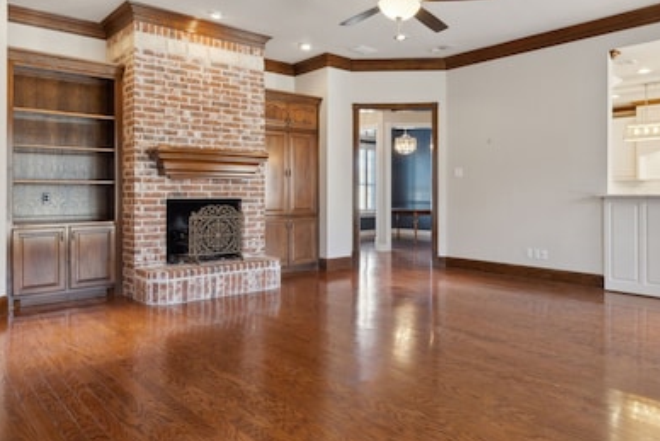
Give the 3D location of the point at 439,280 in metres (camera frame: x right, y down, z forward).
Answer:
(1.40, 0.74, 6.52)

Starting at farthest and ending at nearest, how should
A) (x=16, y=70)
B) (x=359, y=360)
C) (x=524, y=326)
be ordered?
(x=16, y=70), (x=524, y=326), (x=359, y=360)

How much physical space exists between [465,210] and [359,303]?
110 inches

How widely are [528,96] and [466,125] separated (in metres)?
1.00

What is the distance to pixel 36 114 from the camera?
5680mm

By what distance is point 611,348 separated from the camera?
361 centimetres

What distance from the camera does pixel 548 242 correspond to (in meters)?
6.29

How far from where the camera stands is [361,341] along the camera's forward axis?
12.9 ft

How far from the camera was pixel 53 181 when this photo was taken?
538 cm

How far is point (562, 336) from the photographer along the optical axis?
393 centimetres

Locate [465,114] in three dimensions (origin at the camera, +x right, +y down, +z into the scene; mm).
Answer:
(1929, -1498, 7176)

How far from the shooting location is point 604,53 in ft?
18.4

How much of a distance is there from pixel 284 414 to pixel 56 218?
4238mm

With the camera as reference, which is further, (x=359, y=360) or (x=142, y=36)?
(x=142, y=36)

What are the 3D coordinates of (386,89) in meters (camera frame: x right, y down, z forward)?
(0.85, -1.92, 7.50)

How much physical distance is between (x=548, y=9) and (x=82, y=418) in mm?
5397

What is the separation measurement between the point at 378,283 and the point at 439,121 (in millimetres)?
2654

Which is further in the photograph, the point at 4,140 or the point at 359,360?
the point at 4,140

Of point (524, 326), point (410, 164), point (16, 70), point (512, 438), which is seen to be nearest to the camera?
point (512, 438)

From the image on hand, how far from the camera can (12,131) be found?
17.4 ft

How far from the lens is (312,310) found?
494 cm

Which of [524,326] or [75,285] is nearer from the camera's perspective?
[524,326]

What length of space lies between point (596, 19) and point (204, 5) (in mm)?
4292
